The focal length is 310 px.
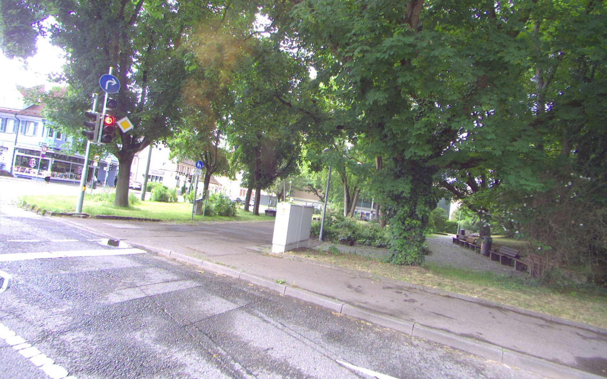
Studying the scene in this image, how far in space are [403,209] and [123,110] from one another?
13.9 m

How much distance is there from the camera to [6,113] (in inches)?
1440

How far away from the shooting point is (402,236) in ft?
28.1

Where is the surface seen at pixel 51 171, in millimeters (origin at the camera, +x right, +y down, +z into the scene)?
(-28269, -2847, 34838)

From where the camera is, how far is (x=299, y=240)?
31.1 ft

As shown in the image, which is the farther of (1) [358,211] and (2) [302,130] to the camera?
(1) [358,211]

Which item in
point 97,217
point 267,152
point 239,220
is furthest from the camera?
point 267,152

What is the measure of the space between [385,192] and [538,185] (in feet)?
10.7

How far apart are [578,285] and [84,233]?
44.4 feet

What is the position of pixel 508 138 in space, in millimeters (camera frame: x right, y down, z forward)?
(4155, -1174, 6370)

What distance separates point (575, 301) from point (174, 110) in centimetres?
1599

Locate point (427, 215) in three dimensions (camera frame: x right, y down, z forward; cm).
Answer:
(300, 42, 760)

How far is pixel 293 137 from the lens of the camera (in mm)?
10971

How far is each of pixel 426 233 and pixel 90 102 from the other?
1384 centimetres

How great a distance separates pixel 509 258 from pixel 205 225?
46.4ft

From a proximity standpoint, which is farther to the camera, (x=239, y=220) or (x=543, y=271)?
(x=239, y=220)

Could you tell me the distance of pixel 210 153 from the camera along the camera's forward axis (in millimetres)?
30750

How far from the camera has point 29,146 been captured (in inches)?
1447

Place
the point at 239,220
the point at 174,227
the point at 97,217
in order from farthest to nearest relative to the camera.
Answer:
the point at 239,220 > the point at 174,227 > the point at 97,217

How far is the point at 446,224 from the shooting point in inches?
2078

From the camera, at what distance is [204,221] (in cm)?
1642

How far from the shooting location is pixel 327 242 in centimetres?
1381

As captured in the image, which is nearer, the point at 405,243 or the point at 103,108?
the point at 405,243
